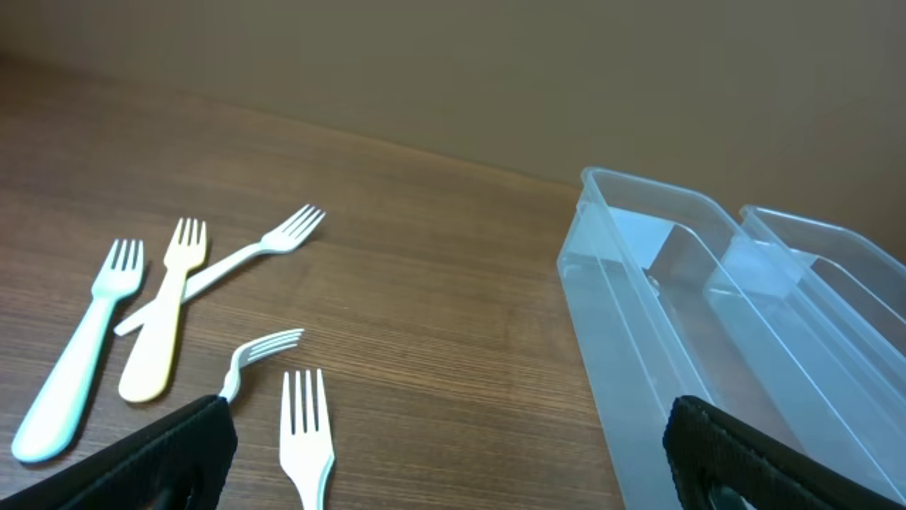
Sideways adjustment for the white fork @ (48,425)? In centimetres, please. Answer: That's 19.1 centimetres to the left.
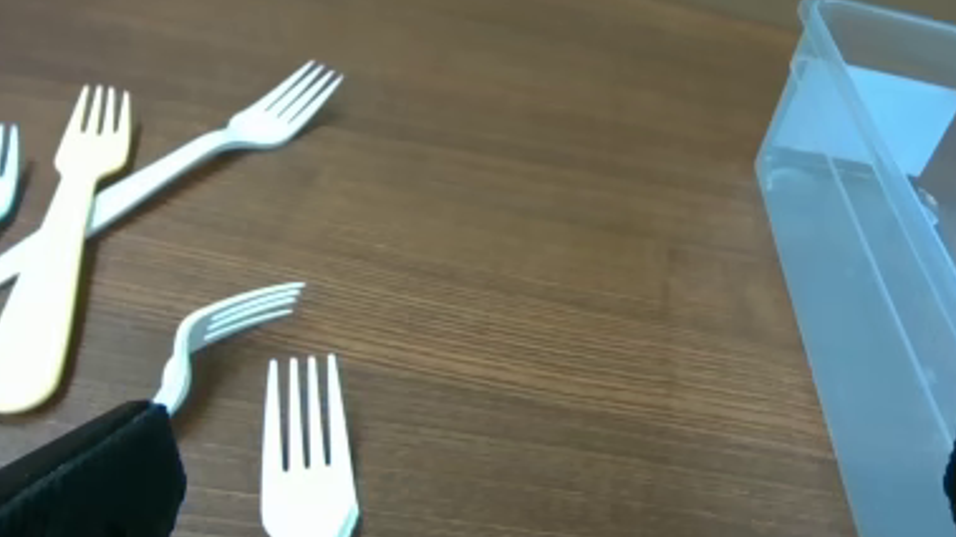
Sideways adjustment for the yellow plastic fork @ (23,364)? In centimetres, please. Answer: That's 16.8 centimetres to the left.
